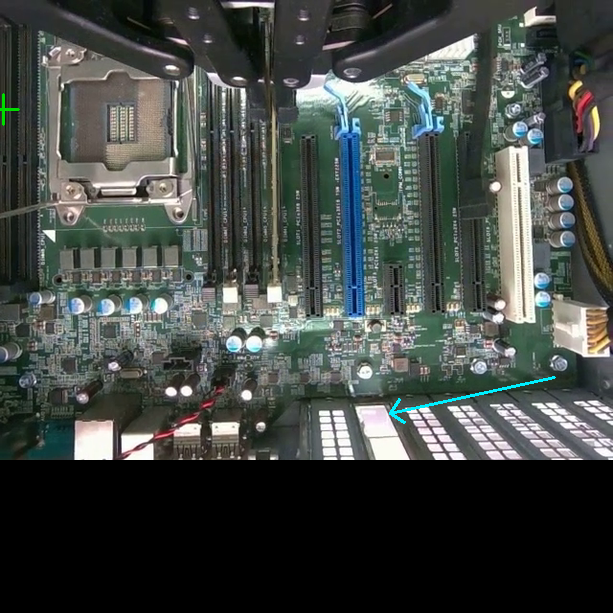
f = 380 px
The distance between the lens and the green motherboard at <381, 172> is 19.6 cm.
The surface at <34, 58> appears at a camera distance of 19.4 cm.
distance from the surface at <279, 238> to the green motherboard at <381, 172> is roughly 6.3 cm
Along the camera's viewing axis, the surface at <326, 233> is 19.4 cm out.
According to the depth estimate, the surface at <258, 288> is 17.4 cm from the camera.
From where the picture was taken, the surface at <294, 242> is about 19.4 cm away.
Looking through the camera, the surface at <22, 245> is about 18.9 cm away.
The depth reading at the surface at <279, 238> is 19.2 cm.
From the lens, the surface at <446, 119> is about 19.7 cm away.
